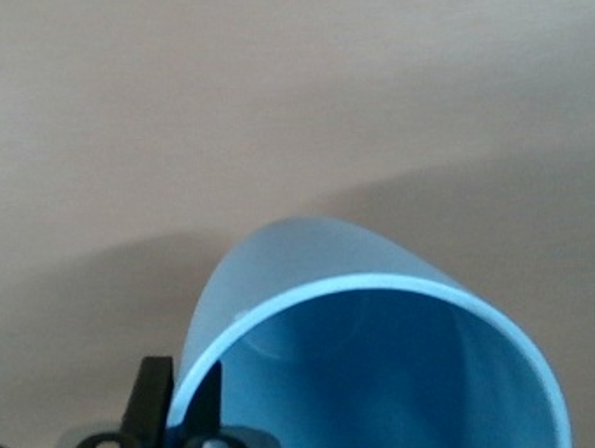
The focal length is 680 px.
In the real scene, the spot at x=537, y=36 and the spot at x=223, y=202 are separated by 16.1 centimeters, point to point.
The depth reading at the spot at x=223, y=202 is 30.4 centimeters.
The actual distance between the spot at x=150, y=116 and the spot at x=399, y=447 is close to 17.3 centimeters.
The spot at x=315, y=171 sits 30.8 centimeters from the camera.
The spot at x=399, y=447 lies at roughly 19.2 centimeters from the camera.
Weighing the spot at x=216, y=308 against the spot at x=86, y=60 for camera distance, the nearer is the spot at x=216, y=308.
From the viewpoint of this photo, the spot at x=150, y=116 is 29.3 centimeters away.
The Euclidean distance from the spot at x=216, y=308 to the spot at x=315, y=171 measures 16.0 centimeters.
